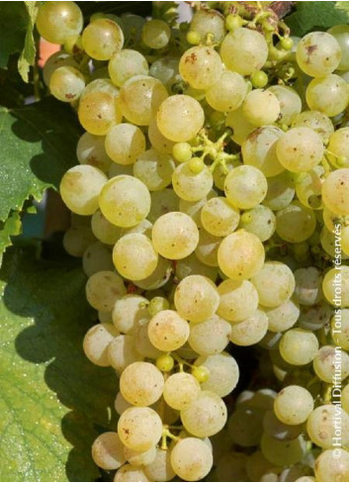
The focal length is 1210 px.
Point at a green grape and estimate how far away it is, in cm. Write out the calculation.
Position in the image: (125, 201)
Edges: (110, 180), (138, 223)
Span in the image = √((138 - 110)² + (223 - 180)²) = 51 px
Actual span ≈ 1.5 cm
Depth = focal length × actual span / span in the image = 1210 × 1.5 / 51 = 35.6 cm
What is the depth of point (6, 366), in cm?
40.1
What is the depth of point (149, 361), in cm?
36.5
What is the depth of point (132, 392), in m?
0.351
